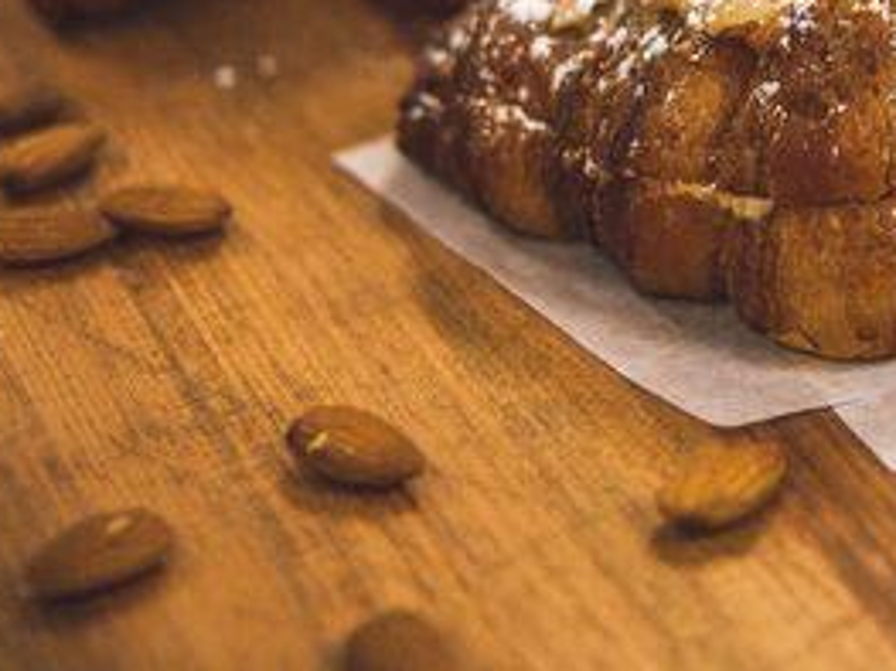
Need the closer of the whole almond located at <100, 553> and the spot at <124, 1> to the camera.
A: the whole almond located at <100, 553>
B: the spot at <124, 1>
A
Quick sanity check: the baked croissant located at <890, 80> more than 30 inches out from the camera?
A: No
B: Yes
A
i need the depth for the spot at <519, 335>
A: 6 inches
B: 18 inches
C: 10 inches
B
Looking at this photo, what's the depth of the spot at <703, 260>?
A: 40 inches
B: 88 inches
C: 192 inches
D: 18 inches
D
